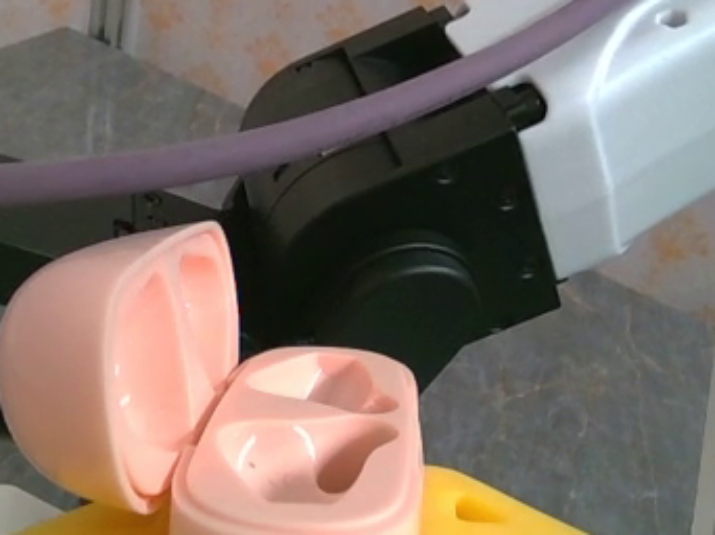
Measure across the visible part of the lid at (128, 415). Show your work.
True size ~ 2.2 cm
Endpoints: (101, 246), (144, 510)
Size in the image = sqrt((144 - 101)**2 + (510 - 246)**2) = 267 px
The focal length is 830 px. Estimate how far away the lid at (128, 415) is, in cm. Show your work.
Distance from the camera = focal length * true size / size in the image = 830 * 2.2 / 267 = 6.8 cm
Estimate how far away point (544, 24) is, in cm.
18.0
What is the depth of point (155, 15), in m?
0.91
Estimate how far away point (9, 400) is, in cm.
6.5
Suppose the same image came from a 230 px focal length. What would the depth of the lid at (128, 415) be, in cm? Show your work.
Distance from the camera = focal length * true size / size in the image = 230 * 2.2 / 267 = 1.9 cm
